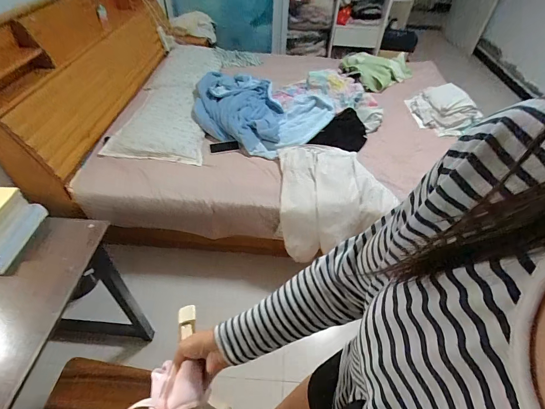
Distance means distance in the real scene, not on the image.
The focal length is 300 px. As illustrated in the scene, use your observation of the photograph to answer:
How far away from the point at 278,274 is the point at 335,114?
0.992m

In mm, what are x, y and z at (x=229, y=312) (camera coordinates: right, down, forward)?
(-233, 580, 1629)

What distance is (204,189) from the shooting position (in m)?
1.391

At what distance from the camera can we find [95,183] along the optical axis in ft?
4.480

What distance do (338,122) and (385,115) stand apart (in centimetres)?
30.9

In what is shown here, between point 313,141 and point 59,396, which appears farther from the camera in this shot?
point 313,141

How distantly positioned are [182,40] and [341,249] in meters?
2.611

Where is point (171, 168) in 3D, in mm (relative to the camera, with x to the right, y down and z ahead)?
(-493, -176, 1477)

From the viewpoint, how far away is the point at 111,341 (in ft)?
4.351

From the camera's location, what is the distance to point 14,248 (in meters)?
0.776

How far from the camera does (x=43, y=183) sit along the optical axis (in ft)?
4.325

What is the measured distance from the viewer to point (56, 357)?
130.9cm

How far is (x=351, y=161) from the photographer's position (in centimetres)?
146.9

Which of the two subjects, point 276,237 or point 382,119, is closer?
point 276,237

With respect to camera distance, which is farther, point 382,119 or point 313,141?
point 382,119

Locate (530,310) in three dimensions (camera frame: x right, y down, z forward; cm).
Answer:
(13.9, 5.7, 16.3)

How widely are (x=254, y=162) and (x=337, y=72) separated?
97.3 centimetres

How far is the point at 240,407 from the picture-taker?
1153 mm

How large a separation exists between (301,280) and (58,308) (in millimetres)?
1355

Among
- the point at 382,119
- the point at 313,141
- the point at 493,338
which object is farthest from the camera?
the point at 382,119

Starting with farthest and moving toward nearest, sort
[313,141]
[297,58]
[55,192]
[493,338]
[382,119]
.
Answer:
[297,58] → [382,119] → [313,141] → [55,192] → [493,338]

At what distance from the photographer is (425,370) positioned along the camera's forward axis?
0.692ft

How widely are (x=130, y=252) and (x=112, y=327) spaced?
402 mm
